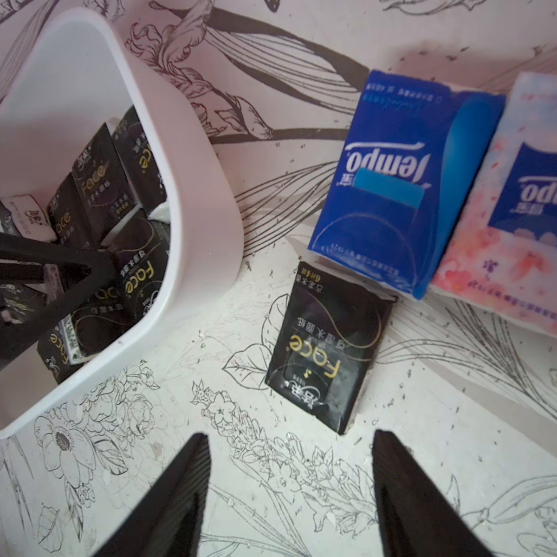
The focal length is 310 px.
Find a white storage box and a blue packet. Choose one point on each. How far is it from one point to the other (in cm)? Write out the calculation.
White storage box: pixel (80, 82), depth ≈ 19.8 cm
Blue packet: pixel (421, 132), depth ≈ 11.6 cm
Offset across the image ≈ 19.3 cm
Depth offset = 19.8 - 11.6 = 8.2 cm
Total distance = sqrt(offset across the image^2 + depth offset^2) = sqrt(19.3^2 + 8.2^2) = 21.0 cm
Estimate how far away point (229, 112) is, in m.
0.193
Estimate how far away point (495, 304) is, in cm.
10.8
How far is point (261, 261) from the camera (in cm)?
18.5
